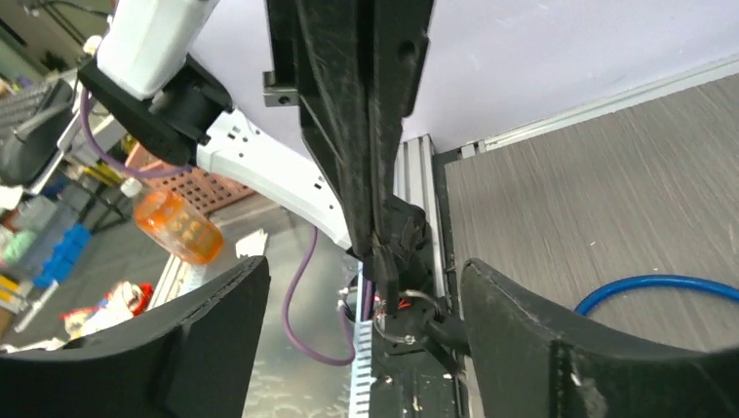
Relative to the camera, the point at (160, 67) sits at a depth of 14 in.
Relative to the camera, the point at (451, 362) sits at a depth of 19 in.
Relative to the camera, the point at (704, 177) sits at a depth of 19 in.
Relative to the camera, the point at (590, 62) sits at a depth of 26 in.
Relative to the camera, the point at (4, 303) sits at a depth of 113 in.
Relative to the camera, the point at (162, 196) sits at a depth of 29 in.
